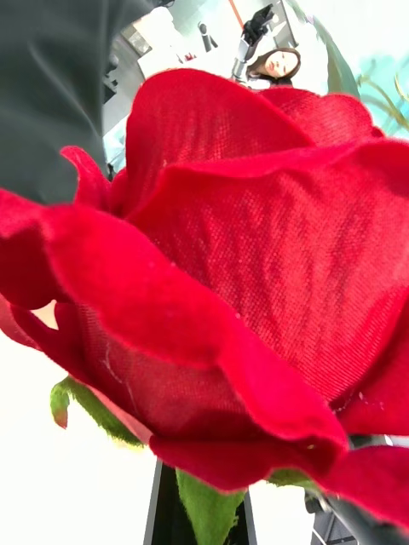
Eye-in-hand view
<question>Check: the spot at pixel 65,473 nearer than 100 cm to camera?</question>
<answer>yes</answer>
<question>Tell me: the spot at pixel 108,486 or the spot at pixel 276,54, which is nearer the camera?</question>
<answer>the spot at pixel 108,486</answer>
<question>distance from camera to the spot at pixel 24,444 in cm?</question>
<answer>approx. 37.3 cm</answer>
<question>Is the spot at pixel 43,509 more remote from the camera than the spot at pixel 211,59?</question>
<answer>no</answer>
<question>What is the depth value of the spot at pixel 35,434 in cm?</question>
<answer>approx. 38.9 cm</answer>
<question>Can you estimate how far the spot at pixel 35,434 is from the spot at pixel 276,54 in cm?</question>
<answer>approx. 236.7 cm</answer>
